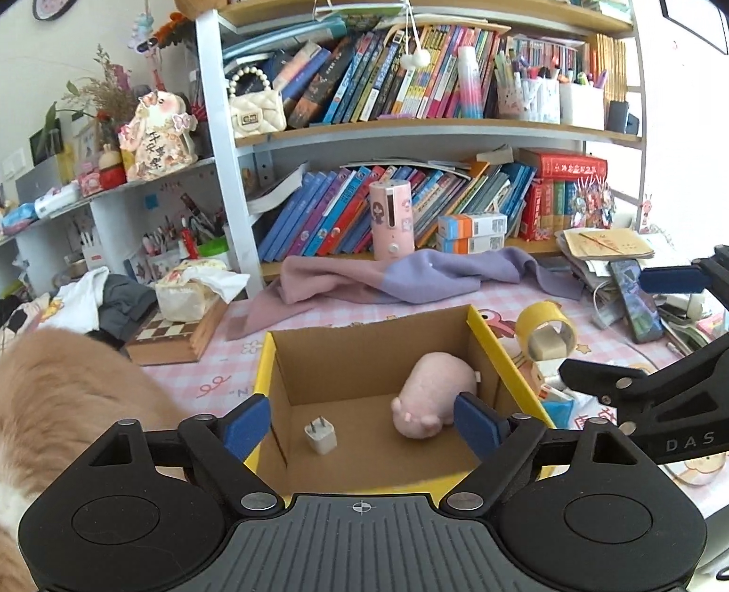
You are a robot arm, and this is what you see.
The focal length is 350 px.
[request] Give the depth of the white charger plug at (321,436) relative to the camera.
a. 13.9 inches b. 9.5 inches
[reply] a
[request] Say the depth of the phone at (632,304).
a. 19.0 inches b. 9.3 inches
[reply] a
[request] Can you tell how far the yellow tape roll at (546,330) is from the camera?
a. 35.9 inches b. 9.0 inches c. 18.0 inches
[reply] c
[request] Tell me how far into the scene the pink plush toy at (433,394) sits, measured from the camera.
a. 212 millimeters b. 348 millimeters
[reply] b
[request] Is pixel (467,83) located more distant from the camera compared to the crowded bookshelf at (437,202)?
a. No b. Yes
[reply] a
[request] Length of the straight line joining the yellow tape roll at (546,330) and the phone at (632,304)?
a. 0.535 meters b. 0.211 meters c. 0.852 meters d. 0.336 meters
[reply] b
